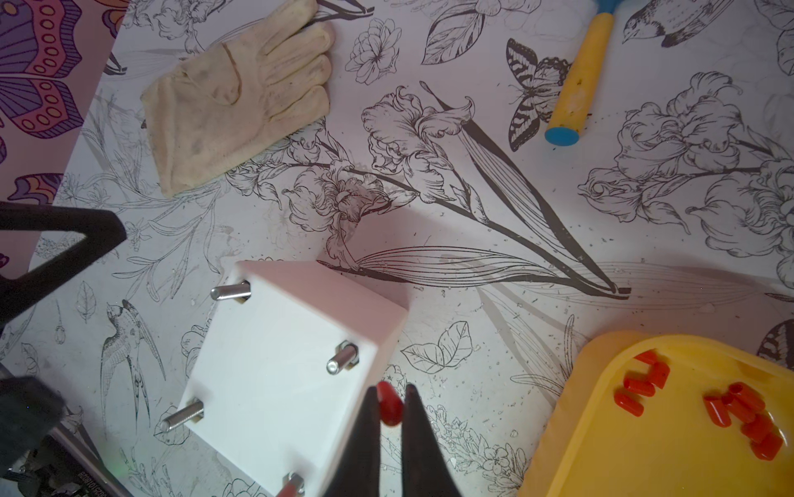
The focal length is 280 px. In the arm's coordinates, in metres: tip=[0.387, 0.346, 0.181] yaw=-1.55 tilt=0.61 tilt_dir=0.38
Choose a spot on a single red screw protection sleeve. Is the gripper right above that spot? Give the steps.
Single red screw protection sleeve: pixel (389, 405)
Spot straight below the gripper: (433, 323)
Gap right in the picture ≈ 0.002 m
Gap up in the picture ≈ 0.004 m
Picture right, in the arm's axes = (cos(yaw), sin(yaw)) = (cos(-1.55), sin(-1.55)) = (0.021, -1.000)
Picture up, in the arm's axes = (-sin(yaw), cos(yaw)) = (1.000, 0.021)
Move = gap right × picture right + gap up × picture up = 0.002 × (0.021, -1.000) + 0.004 × (1.000, 0.021) = (0.004, -0.002) m
New position = tip + move = (0.387, 0.346) + (0.004, -0.002) = (0.391, 0.344) m
Length of the move = √(0.004² + (-0.002)²) = 0.004 m
Lined up (within 0.02 m)? 0.004 < 0.02, so yes
